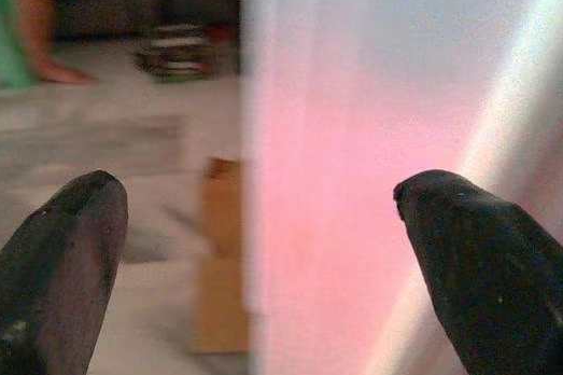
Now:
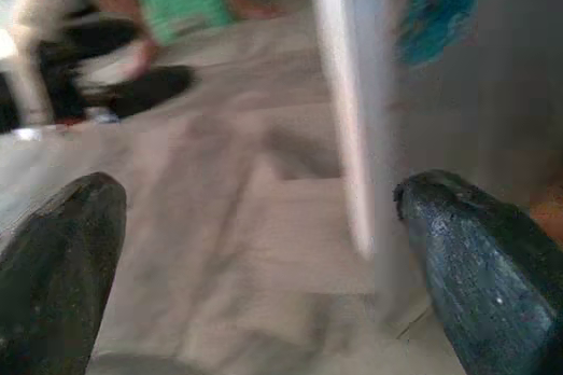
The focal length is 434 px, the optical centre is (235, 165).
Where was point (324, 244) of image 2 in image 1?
[133, 342]
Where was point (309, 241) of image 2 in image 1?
[116, 341]
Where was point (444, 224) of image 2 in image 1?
on the gripper
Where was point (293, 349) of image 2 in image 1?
out of view
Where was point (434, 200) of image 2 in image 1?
on the gripper
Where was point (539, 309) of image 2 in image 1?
on the gripper
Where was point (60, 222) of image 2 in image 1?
on the gripper
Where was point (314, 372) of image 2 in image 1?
out of view
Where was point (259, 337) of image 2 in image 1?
out of view
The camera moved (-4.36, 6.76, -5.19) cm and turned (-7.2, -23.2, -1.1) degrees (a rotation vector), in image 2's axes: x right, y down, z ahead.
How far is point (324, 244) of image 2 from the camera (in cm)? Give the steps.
Same point in image 1: (133, 342)
Lens distortion: small
Without the rotation = (133, 342) rotated by (7.2, 23.2, 1.1) degrees = (309, 279)
Parallax in y = 279 − 244 = 35 px
Pixels from centre = 279 − 165 = 114 px
Depth = (focal length × move down − pixels from centre × move ahead) ÷ parallax = (434 × 6.76 − 114 × (-5.19)) ÷ 35 = (2933.84 − (-591.66)) ÷ 35 = 3525.5 ÷ 35 = 100.7 cm
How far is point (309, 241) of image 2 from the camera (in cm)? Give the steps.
Same point in image 1: (116, 341)
Lens distortion: small
Without the rotation = (116, 341) rotated by (7.2, 23.2, 1.1) degrees = (294, 275)
Parallax in y = 275 − 241 = 34 px
Pixels from centre = 275 − 165 = 110 px
Depth = (focal length × move down − pixels from centre × move ahead) ÷ parallax = (434 × 6.76 − 110 × (-5.19)) ÷ 34 = (2933.84 − (-570.9)) ÷ 34 = 3504.74 ÷ 34 = 103.1 cm
